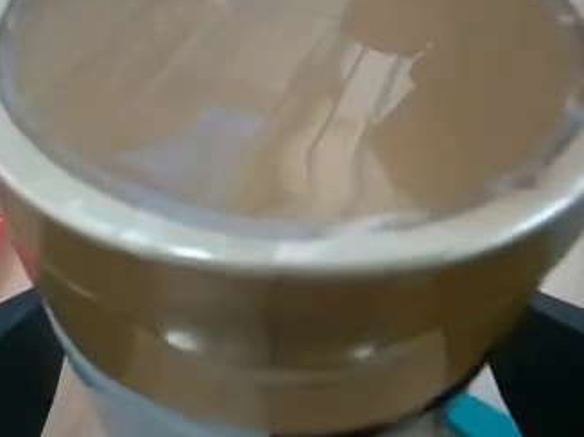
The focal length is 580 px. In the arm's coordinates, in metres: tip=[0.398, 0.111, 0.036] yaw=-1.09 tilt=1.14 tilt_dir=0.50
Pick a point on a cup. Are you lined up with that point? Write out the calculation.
Cup: pixel (298, 183)
Where the gripper would land, going straight down: (277, 412)
Error right in the image ≈ 0.003 m
Error up in the image ≈ 0.012 m
Image right, in the arm's axes = (cos(yaw), sin(yaw)) = (cos(-1.09), sin(-1.09)) = (0.462, -0.887)
Image up, in the arm's axes = (-sin(yaw), cos(yaw)) = (0.887, 0.462)
Move = error right · image right + error up · image up = 0.003 · (0.462, -0.887) + 0.012 · (0.887, 0.462) = (0.012, 0.003) m
New position = tip + move = (0.398, 0.111) + (0.012, 0.003) = (0.410, 0.114) m
Distance to move = √(0.012² + 0.003²) = 0.012 m
Lined up (within 0.02 m)? 0.012 < 0.02, so yes
